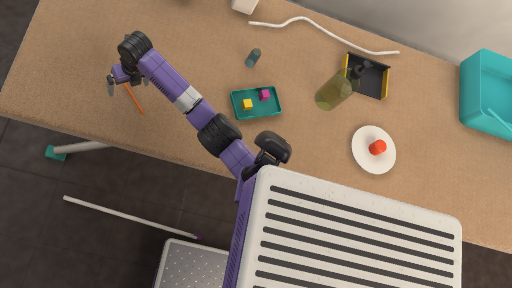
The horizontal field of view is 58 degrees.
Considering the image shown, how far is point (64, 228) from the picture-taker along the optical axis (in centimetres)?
214.7

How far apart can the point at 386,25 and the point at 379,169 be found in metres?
1.420

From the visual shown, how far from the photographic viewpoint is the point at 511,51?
2.925m

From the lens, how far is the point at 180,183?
7.815 ft

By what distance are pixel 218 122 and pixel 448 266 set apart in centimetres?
67.9

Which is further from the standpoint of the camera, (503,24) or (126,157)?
(503,24)

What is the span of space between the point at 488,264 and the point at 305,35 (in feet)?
6.324

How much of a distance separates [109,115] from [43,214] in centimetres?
86.5

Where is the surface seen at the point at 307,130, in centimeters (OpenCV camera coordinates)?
(19.7, -5.2, 178.2)

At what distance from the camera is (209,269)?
2111 mm

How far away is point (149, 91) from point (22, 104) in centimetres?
40.3

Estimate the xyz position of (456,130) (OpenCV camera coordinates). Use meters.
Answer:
(0.871, -0.059, 2.019)

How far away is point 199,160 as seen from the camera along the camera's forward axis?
1609mm

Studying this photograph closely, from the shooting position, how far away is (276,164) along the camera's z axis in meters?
1.079

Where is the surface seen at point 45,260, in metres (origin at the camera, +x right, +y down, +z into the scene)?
(-0.943, 0.522, 2.083)

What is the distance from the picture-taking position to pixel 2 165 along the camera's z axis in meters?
2.144

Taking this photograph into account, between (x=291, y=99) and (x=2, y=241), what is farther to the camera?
(x=2, y=241)

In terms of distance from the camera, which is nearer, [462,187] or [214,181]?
[462,187]

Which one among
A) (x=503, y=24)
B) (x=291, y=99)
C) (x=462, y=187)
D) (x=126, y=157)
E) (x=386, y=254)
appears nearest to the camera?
(x=386, y=254)

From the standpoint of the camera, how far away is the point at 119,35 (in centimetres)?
165.5

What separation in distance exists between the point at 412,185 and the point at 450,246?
862mm

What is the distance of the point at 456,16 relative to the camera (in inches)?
107.17

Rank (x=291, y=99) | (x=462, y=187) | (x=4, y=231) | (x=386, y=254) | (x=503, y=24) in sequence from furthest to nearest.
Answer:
1. (x=503, y=24)
2. (x=4, y=231)
3. (x=462, y=187)
4. (x=291, y=99)
5. (x=386, y=254)
